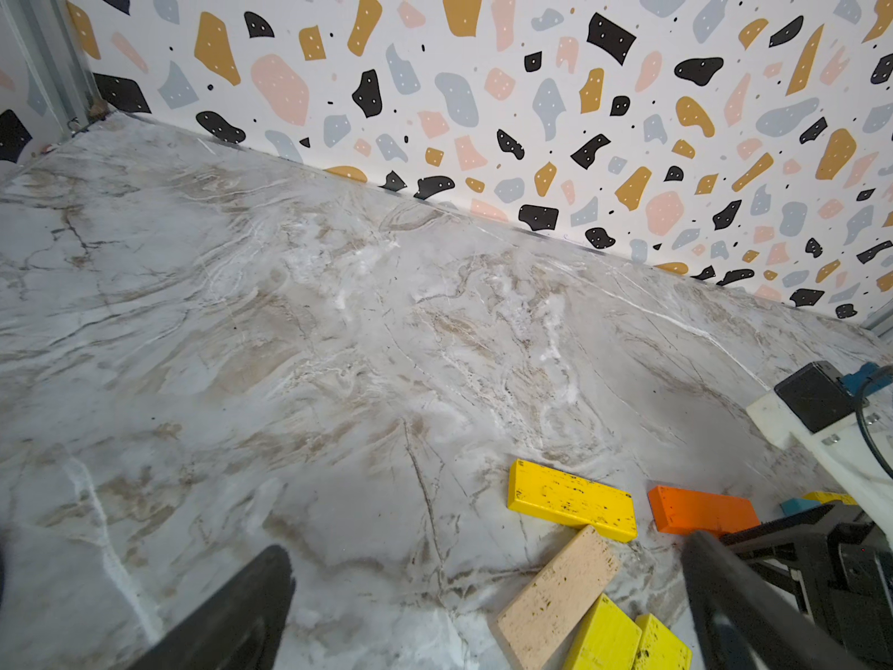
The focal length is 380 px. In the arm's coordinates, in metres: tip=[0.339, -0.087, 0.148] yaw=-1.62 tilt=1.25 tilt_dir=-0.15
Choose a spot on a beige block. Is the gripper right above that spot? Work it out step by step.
Beige block: pixel (557, 591)
Going straight down, the gripper lands at: (391, 649)
Offset right in the picture ≈ 0.091 m
Offset up in the picture ≈ 0.027 m
Picture right, in the arm's axes = (cos(yaw), sin(yaw)) = (cos(-1.62), sin(-1.62)) = (-0.049, -0.999)
Picture up, in the arm's axes = (-sin(yaw), cos(yaw)) = (0.999, -0.049)
Move = offset right × picture right + offset up × picture up = 0.091 × (-0.049, -0.999) + 0.027 × (0.999, -0.049) = (0.023, -0.092) m
New position = tip + move = (0.339, -0.087) + (0.023, -0.092) = (0.362, -0.179) m
Distance to move = √(0.023² + (-0.092)²) = 0.095 m
Lined up (within 0.02 m)? 0.095 ≥ 0.02, so no
